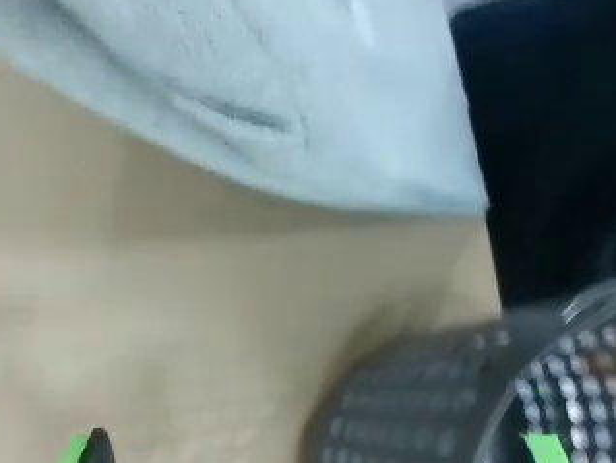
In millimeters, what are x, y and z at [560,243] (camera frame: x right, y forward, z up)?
(216, 574, -9)

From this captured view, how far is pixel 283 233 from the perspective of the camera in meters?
0.485

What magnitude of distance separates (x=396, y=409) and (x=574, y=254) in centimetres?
26.9

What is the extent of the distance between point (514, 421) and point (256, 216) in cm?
26.0

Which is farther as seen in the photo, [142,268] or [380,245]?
[380,245]

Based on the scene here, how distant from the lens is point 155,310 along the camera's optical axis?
43.3 cm

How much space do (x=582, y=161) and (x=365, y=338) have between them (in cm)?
22.4

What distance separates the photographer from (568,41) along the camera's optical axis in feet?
1.760

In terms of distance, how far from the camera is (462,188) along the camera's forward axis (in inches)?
20.99

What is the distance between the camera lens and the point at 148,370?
425mm

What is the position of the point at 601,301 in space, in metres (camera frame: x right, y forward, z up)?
(0.149, 0.334, -0.035)

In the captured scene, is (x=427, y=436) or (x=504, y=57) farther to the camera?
(x=504, y=57)

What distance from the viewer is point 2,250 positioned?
0.391 metres

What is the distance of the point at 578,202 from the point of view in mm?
546

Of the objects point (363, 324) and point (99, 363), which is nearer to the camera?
point (99, 363)

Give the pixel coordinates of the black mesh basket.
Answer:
(473, 434)

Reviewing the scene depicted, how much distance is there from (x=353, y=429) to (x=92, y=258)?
191 millimetres

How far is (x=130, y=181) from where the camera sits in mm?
436
